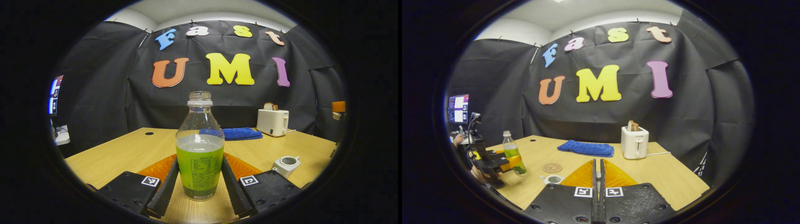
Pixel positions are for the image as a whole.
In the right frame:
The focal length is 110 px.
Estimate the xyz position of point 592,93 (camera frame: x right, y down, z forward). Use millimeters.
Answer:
(-61, -157, 790)

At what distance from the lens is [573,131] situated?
2.735 feet

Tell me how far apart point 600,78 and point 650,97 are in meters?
0.389

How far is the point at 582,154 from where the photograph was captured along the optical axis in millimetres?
567

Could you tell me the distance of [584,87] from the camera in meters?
0.817

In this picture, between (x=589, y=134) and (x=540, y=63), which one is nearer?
(x=589, y=134)

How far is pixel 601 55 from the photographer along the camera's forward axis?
0.787 m

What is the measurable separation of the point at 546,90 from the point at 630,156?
965 mm

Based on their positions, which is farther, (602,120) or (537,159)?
(602,120)

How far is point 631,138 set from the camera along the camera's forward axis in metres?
0.475

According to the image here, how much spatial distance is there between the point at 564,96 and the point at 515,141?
26.45 inches

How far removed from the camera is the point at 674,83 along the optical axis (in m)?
0.576

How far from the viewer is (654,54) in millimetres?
626

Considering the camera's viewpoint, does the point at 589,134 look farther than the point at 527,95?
No

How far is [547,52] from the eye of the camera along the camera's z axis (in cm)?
102.4

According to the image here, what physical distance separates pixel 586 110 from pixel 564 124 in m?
0.234

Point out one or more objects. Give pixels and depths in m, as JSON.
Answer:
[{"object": "folded blue cloth", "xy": [585, 148], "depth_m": 0.631}, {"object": "round coaster", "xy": [552, 167], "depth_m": 0.385}, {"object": "white toaster", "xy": [634, 142], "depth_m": 0.471}]

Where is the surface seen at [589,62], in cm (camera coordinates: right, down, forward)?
(-9.4, -48.5, 81.6)
